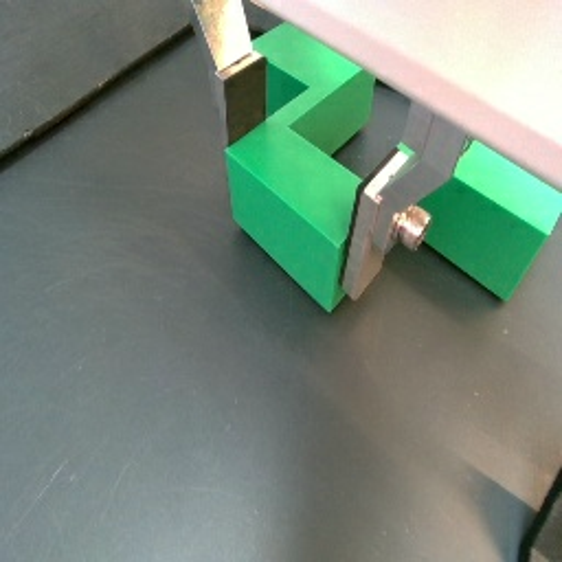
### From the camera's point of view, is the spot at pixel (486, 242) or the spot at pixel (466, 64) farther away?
The spot at pixel (486, 242)

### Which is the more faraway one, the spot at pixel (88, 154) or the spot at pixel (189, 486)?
The spot at pixel (88, 154)

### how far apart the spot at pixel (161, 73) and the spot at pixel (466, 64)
~240 mm

